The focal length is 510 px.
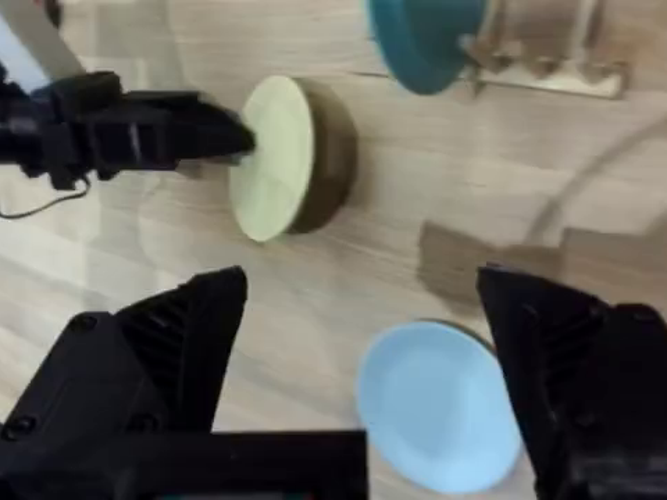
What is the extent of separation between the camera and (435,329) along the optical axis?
1.074 ft

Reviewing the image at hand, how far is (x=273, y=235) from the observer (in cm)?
35.3

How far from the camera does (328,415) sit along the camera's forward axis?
0.389m

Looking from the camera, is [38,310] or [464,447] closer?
[464,447]

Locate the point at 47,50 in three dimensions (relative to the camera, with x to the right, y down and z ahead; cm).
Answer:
(-18.9, -13.3, 34.6)

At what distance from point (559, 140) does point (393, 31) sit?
0.404ft

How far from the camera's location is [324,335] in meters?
0.382

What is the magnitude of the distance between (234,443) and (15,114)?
0.329 metres

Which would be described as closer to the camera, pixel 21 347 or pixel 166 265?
pixel 166 265

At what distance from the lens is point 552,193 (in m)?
0.283

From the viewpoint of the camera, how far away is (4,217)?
0.588 m

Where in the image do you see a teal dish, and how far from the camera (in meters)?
(421, 39), 0.225 meters

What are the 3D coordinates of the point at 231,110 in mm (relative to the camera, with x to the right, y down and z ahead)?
(-80, -110, 401)

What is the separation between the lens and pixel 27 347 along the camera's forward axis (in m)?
0.612

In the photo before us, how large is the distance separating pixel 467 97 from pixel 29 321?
549 millimetres

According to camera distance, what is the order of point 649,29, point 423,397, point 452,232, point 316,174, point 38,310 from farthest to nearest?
1. point 38,310
2. point 316,174
3. point 423,397
4. point 452,232
5. point 649,29

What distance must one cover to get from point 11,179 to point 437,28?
53.3 centimetres

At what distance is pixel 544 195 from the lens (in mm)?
286
